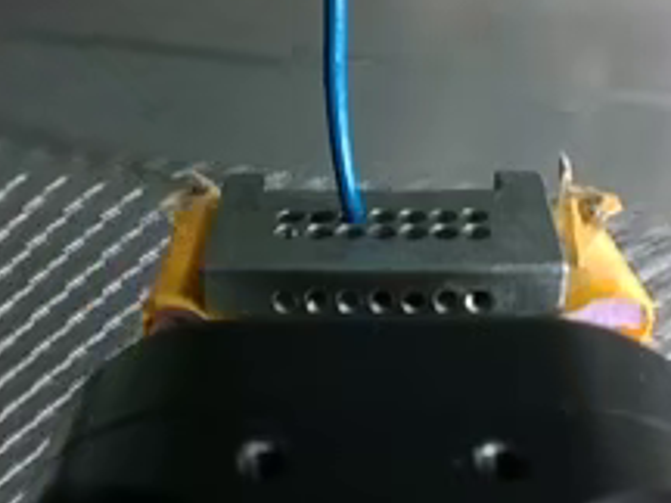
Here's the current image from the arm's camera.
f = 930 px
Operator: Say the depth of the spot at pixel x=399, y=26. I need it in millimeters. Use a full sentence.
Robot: In this image, the depth of the spot at pixel x=399, y=26 is roughly 413 mm.
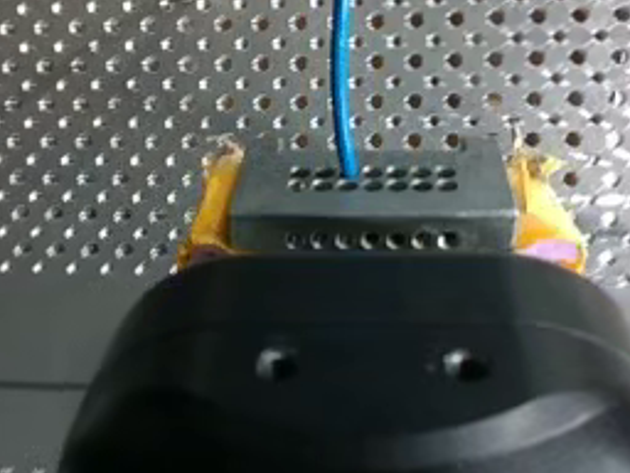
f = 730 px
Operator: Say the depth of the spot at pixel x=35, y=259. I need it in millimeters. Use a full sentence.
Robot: In this image, the depth of the spot at pixel x=35, y=259 is roughly 426 mm.
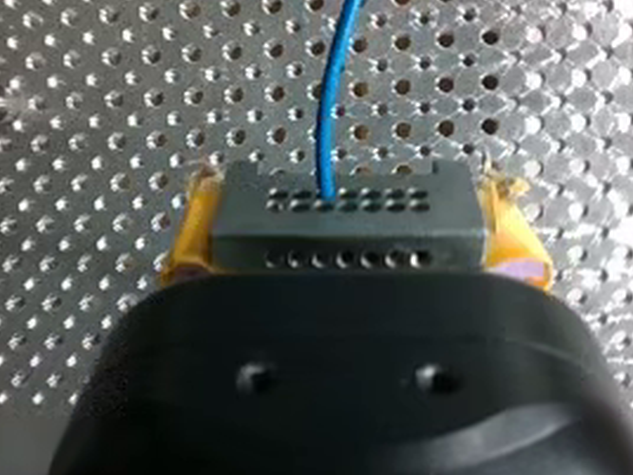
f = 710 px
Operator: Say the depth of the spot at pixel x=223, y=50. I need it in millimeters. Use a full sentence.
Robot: In this image, the depth of the spot at pixel x=223, y=50 is roughly 343 mm.
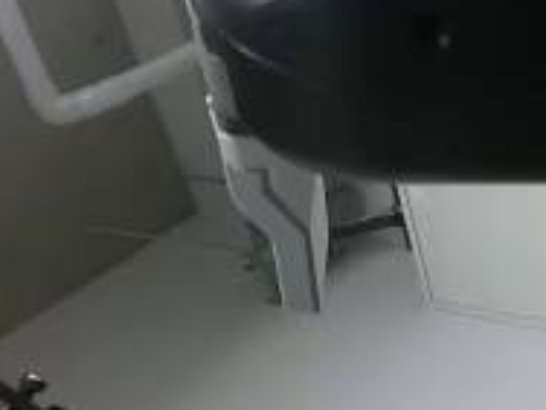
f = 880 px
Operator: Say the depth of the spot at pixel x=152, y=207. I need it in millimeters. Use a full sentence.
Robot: In this image, the depth of the spot at pixel x=152, y=207 is roughly 2920 mm.
